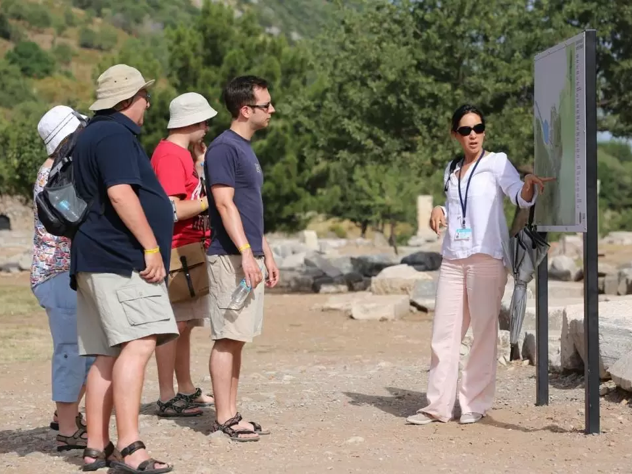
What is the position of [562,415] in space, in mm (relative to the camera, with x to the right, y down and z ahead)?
(1497, 1085, 5910)

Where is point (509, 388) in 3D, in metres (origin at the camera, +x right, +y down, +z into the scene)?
(1.39, 1.09, 7.00)

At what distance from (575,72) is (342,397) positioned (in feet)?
9.20

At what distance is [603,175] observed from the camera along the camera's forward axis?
2521 inches

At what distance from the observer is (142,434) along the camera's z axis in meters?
5.44

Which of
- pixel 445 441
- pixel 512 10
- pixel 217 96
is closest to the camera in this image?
pixel 445 441

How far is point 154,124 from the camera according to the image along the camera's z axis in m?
24.4

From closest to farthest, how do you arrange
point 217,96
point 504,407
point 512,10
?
point 504,407 < point 512,10 < point 217,96

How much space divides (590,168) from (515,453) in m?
1.54

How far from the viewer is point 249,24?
26686 millimetres

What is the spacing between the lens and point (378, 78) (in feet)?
56.7

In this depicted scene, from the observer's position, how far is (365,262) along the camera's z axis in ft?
68.8

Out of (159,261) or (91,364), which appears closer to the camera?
(159,261)

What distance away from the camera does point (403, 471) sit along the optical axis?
181 inches

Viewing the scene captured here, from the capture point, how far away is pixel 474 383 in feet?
18.8

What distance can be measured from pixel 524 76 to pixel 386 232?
33.1 meters

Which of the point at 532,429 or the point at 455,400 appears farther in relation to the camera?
the point at 455,400

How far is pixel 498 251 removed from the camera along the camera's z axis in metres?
5.55

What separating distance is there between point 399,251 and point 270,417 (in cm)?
2768

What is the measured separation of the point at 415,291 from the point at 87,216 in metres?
9.60

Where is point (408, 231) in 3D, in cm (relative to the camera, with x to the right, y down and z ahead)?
(447, -27, 4702)

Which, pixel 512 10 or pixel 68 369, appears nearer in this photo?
pixel 68 369

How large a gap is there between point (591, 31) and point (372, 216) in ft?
120
